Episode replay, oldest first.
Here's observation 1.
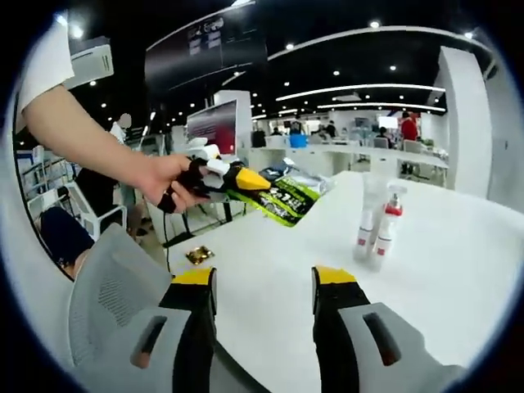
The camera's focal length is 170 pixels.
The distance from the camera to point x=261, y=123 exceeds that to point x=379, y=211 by 4.507 m.
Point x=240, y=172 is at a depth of 0.253 m.
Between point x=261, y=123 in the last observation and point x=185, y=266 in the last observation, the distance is 4.948 m.
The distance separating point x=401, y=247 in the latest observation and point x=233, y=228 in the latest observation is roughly 0.489 m.
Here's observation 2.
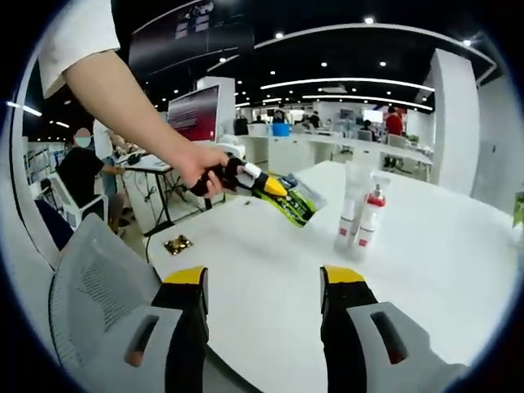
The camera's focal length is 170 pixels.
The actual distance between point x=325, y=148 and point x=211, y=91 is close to 3.121 m.
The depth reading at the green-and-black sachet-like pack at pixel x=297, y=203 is 0.349 m.
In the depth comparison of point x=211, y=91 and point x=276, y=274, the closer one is point x=276, y=274.
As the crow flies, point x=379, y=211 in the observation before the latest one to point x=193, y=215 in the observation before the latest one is 2.310 m.
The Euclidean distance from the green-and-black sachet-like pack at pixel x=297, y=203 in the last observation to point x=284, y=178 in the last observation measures 0.070 m.
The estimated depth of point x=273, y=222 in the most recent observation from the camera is 0.475 m.
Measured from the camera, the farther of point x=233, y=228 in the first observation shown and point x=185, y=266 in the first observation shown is point x=233, y=228 in the first observation shown.
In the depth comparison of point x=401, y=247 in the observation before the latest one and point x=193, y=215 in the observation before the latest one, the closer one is point x=401, y=247 in the observation before the latest one.
